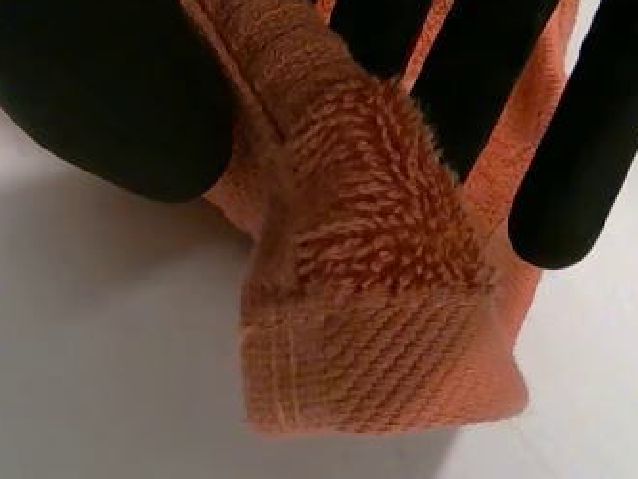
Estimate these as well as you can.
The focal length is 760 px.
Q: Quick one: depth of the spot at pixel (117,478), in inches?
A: 4.7 inches.
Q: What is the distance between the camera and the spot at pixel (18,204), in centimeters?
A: 13.9 centimeters.
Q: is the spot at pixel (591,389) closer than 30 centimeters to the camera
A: Yes.
